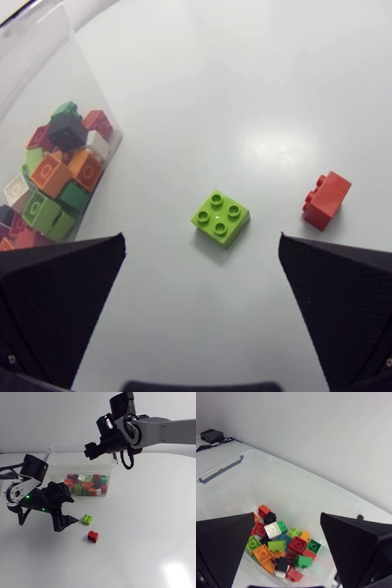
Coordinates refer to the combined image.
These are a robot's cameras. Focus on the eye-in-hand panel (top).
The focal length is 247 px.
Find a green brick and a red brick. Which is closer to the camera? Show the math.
Green brick: pixel (222, 218), depth ~ 17.6 cm
Red brick: pixel (326, 201), depth ~ 15.0 cm
Depths: 15.0 < 17.6
Closer to the camera: red brick
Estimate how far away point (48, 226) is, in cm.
18.5
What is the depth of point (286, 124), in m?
0.226
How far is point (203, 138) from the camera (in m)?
0.242
